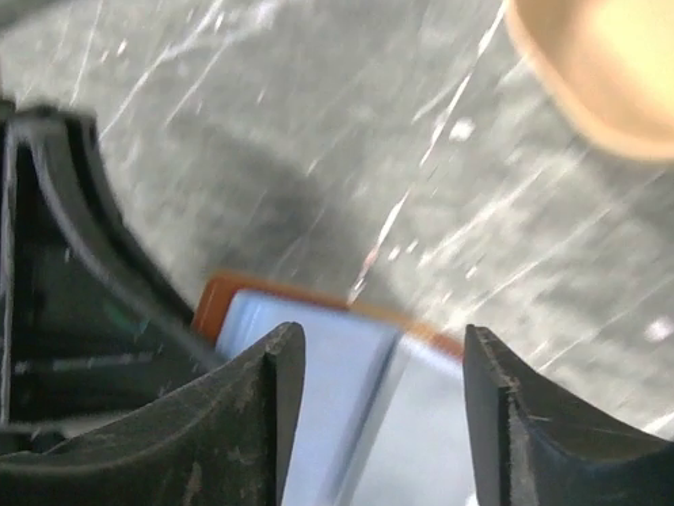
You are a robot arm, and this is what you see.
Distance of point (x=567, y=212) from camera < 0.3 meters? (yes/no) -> Yes
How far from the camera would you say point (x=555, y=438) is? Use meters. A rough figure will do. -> 0.07
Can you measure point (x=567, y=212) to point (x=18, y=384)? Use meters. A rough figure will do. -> 0.20
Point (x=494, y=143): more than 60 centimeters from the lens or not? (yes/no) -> No
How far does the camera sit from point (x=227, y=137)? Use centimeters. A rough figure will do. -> 31
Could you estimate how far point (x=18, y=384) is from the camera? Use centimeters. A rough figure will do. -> 20
